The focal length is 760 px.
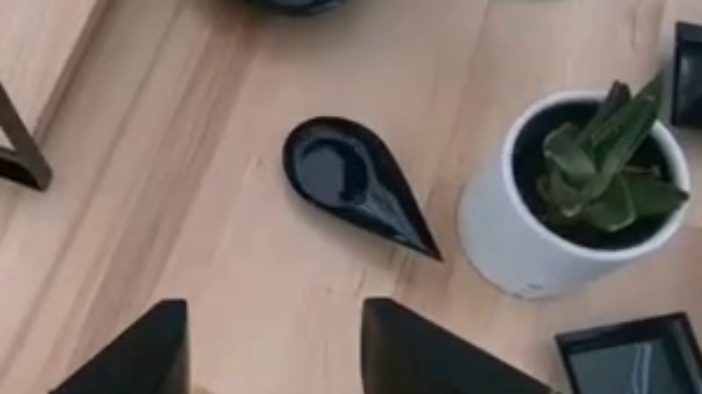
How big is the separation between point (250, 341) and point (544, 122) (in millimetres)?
162

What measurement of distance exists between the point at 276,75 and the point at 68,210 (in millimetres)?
131

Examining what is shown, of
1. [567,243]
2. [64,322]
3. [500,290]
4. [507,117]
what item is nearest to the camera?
[567,243]

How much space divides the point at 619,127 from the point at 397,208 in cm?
10.1

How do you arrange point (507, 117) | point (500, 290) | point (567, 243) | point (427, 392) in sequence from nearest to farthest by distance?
1. point (427, 392)
2. point (567, 243)
3. point (500, 290)
4. point (507, 117)

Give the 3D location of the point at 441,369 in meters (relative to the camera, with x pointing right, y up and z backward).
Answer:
(0.009, -0.019, -0.084)

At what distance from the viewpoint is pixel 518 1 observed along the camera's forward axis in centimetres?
44.4

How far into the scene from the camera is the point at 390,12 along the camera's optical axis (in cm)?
43.0

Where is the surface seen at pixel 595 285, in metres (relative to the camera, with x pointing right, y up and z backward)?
(0.115, -0.043, -0.390)

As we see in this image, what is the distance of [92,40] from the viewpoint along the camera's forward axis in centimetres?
39.7

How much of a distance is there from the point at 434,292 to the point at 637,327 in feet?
0.301

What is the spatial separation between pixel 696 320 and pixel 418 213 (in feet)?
0.467

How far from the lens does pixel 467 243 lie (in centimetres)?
38.1

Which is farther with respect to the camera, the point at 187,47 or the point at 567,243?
the point at 187,47

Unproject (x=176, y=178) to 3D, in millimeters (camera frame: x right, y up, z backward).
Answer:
(-90, 10, -378)

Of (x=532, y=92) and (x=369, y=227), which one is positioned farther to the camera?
(x=532, y=92)

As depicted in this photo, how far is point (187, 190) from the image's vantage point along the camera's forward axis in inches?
14.82

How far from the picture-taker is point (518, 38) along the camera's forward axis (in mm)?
435

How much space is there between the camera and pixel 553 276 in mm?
347

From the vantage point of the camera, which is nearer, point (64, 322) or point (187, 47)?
point (64, 322)

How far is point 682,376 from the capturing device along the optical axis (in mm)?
372

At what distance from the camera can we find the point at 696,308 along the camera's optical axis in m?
0.394

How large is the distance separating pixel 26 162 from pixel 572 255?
239 mm
